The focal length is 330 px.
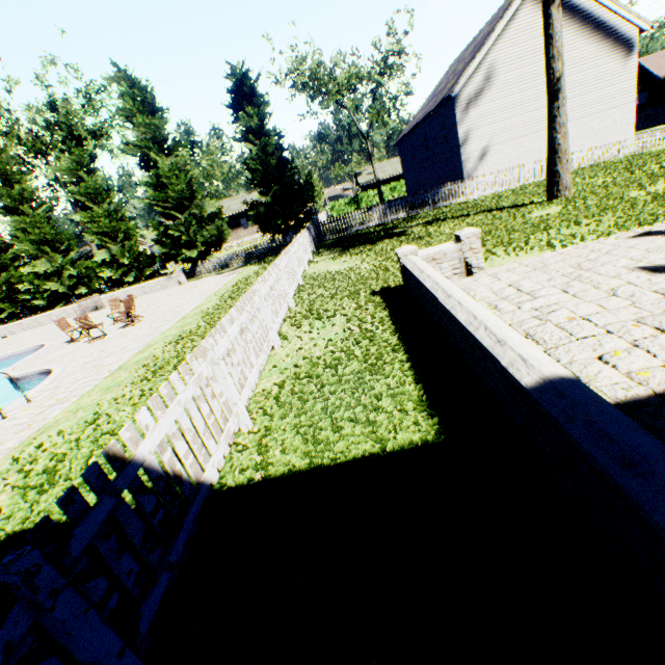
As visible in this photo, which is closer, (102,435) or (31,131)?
(102,435)

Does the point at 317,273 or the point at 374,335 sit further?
the point at 317,273

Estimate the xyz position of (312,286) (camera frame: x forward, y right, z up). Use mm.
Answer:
(11328, -690, 1575)

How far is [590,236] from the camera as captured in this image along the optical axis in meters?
7.84

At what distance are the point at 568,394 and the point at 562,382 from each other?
0.13 m

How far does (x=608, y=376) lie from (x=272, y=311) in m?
5.86

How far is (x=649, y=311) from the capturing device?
4301 millimetres

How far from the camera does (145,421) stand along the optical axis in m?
2.78

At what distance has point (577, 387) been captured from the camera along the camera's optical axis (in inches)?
90.0

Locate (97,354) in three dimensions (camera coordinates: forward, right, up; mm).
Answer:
(11023, -7803, -741)

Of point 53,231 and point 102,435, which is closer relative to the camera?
point 102,435

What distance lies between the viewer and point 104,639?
6.22ft

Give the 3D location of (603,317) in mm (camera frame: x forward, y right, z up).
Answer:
(4480, 3647, 203)

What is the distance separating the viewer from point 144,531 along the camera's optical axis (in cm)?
248

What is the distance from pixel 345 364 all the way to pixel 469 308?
2.22 meters

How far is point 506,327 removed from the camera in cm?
334

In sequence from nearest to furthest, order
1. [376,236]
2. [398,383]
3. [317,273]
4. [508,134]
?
[398,383] → [317,273] → [376,236] → [508,134]

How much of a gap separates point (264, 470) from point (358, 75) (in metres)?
45.4

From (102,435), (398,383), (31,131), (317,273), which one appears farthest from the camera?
(31,131)

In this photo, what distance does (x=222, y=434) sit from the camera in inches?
154

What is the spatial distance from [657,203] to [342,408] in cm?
1011

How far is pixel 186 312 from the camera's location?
13359 millimetres

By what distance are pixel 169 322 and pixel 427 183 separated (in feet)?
86.1
